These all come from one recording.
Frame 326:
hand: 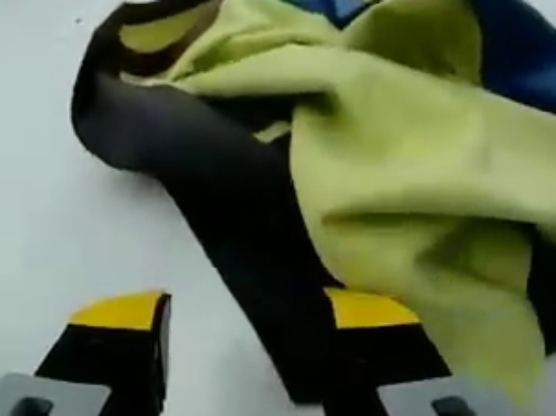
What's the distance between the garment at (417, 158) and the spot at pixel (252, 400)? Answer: approximately 10.6 centimeters
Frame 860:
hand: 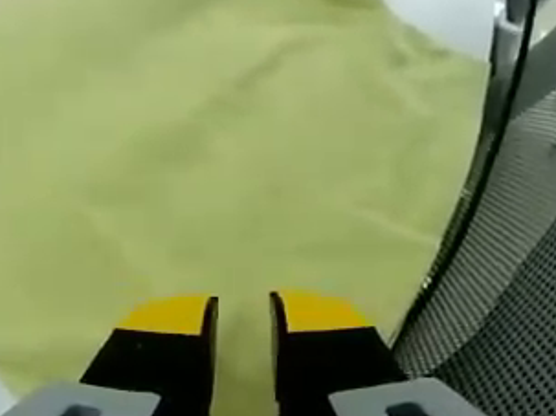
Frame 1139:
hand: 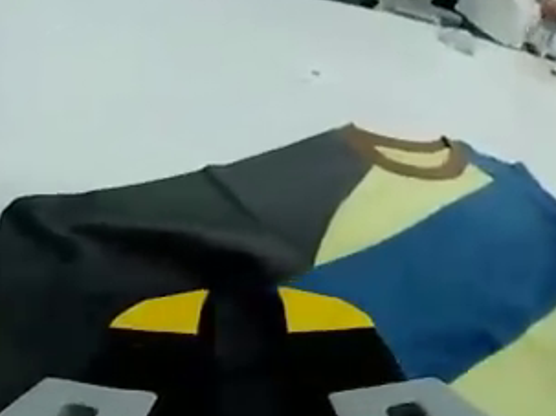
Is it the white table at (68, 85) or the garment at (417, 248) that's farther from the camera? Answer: the white table
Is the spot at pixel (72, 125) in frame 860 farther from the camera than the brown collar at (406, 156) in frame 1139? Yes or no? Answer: no
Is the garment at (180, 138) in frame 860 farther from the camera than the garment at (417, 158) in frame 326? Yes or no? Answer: yes
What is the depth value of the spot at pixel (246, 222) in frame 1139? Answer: approximately 22.5 centimeters
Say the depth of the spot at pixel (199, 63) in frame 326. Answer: approximately 23.2 centimeters
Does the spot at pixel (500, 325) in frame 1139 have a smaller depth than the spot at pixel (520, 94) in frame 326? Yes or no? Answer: no
